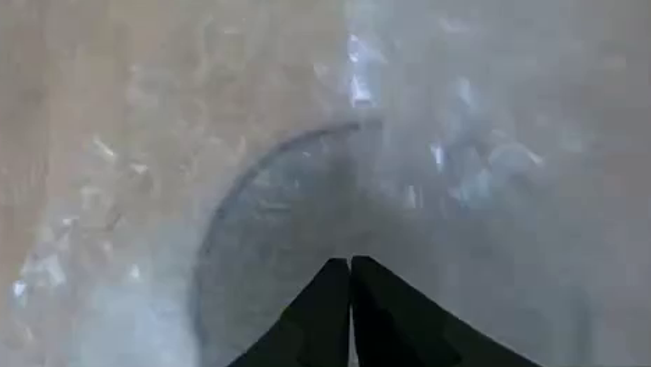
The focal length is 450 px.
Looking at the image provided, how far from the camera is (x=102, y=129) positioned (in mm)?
210

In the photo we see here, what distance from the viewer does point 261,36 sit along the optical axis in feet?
0.689

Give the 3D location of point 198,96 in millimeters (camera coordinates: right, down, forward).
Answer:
(-59, -40, 209)

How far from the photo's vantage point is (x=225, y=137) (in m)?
0.205

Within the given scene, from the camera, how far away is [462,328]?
0.227ft

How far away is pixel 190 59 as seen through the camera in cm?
21.1

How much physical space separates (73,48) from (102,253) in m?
0.100

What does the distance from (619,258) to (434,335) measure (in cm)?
15.9

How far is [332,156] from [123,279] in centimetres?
11.0

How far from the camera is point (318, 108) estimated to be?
20.4 centimetres

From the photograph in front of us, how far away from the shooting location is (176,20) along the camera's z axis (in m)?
0.214

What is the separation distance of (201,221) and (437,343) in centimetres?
15.5

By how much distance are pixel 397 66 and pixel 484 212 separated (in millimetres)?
74

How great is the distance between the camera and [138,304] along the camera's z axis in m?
0.199

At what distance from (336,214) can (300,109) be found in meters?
0.050

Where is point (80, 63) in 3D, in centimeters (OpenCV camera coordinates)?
(-11.8, -5.8, 21.5)

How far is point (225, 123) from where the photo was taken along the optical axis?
206 mm

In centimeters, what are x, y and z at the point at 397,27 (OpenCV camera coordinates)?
(3.2, -7.0, 20.6)
